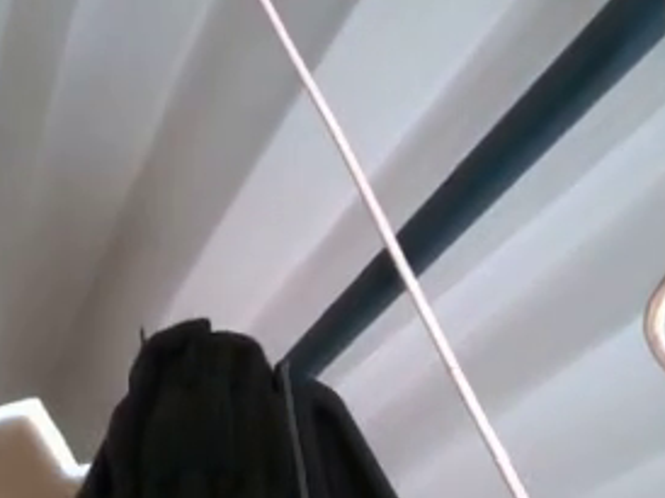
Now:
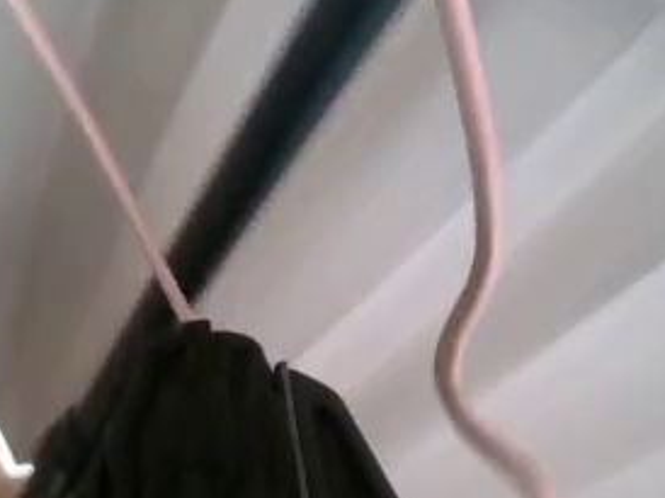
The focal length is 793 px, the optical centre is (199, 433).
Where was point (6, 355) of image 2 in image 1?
[65, 361]
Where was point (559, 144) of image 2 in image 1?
[620, 163]
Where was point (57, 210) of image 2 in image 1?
[139, 220]
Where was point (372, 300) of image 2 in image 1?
[437, 303]
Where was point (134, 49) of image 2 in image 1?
[231, 76]
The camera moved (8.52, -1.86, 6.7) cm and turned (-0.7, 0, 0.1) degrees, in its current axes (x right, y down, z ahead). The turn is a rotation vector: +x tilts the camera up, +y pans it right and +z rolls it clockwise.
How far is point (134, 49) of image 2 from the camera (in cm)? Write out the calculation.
Match in image 1: (231, 76)
Lens distortion: small
Without the rotation = (231, 76) rotated by (0.7, 0, -0.1) degrees = (231, 64)
Shift in x = 231 - 134 = 97 px
Pixels from centre = 231 - 199 = 32 px
Depth = (focal length * move right - pixels from centre * move ahead) / shift = (793 * 8.52 - 32 * 6.7) / 97 = (6756.36 - 214.4) / 97 = 6541.96 / 97 = 67.4 cm
